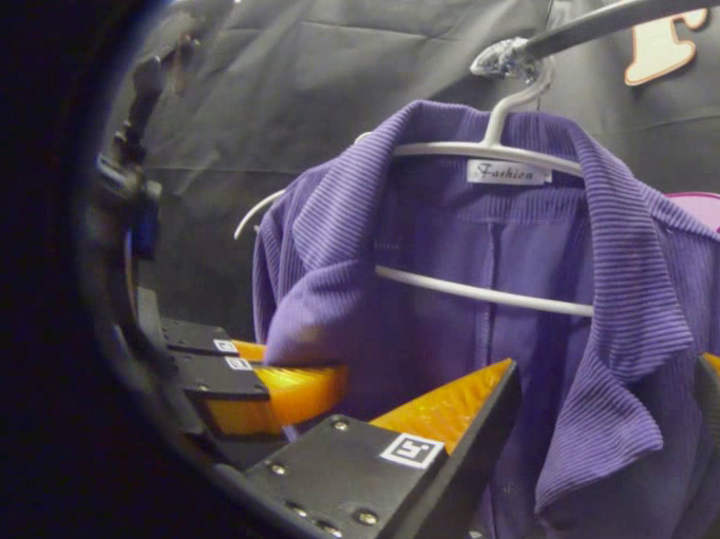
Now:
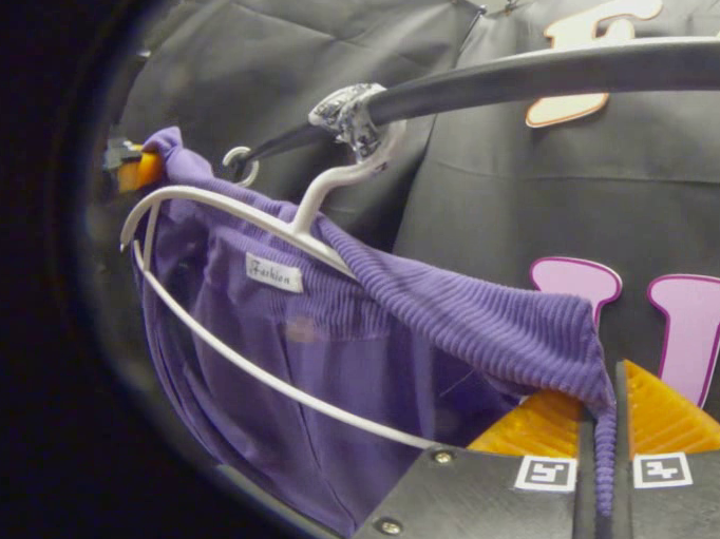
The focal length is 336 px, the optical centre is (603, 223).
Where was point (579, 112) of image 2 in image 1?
[672, 65]
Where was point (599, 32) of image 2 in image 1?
out of view
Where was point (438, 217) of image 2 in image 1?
hidden
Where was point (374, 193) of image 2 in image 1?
hidden
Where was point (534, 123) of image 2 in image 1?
[633, 82]
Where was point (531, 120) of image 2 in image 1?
[630, 80]
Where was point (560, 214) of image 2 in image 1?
[673, 156]
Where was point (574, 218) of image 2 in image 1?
[687, 157]
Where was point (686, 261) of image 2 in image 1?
out of view
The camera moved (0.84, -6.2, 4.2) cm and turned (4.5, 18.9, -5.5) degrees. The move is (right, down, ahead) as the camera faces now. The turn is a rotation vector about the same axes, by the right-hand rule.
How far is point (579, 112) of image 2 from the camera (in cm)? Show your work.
Match in image 1: (672, 65)
Lens distortion: too large to triangulate
Depth by eye ≈ 53.6 cm
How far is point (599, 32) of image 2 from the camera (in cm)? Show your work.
Match in image 1: out of view, so can't triangulate
Depth by eye ≈ 58.8 cm
